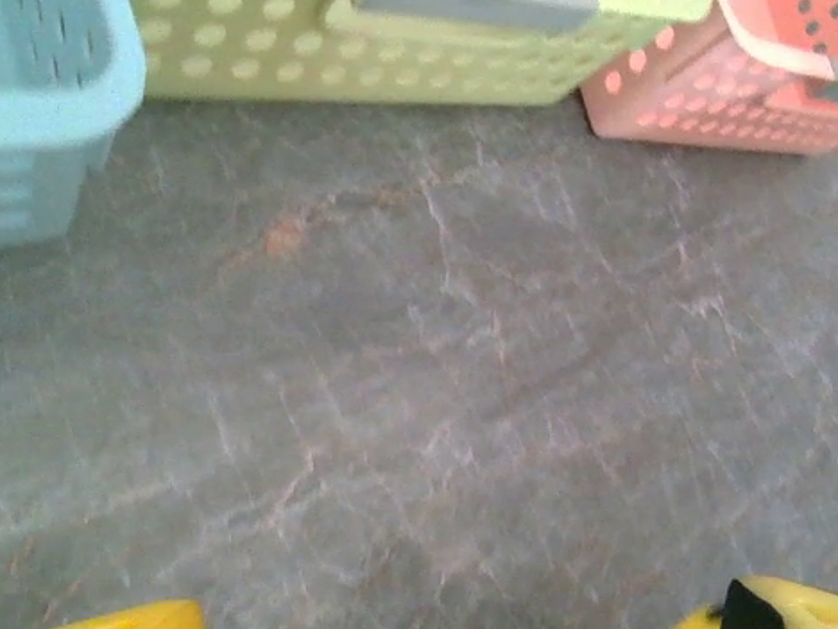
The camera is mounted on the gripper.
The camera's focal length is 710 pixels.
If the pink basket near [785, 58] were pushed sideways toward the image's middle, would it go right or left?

Left.

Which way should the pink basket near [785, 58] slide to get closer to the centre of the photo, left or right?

Left.

